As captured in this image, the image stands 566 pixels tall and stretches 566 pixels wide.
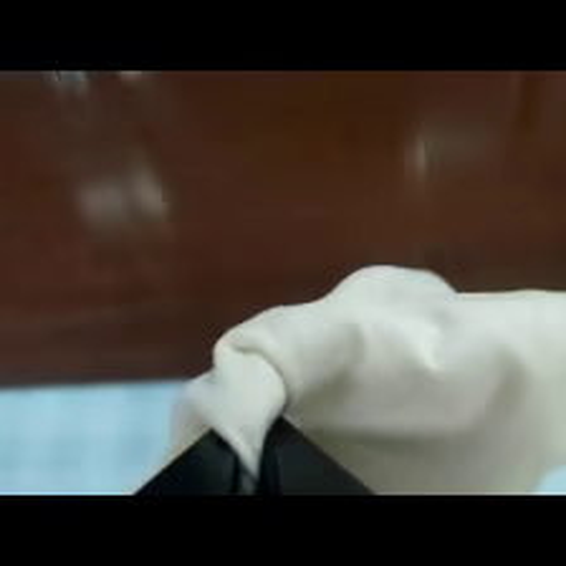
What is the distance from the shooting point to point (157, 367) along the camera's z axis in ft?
2.231

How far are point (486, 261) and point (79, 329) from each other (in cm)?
48.4

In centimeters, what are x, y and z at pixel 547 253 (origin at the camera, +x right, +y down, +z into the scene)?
(33.2, -6.7, 64.0)

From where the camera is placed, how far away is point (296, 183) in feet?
2.415

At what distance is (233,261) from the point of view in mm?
704

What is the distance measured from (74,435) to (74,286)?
0.619 feet

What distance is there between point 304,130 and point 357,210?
0.475 feet

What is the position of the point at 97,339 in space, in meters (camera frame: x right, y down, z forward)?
(-0.182, 0.031, 0.710)

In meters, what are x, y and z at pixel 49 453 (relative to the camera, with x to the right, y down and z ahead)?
(-0.222, 0.157, 0.654)

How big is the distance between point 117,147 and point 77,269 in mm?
194

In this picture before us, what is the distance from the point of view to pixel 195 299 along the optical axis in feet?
2.290

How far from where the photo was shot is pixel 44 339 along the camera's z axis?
72.1cm

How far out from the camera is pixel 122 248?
29.05 inches

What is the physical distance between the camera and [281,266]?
2.275 ft

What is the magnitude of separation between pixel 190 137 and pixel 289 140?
13.8cm

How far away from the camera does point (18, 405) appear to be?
27.21 inches

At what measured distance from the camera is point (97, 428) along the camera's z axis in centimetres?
66.1

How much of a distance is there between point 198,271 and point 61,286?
0.583 ft
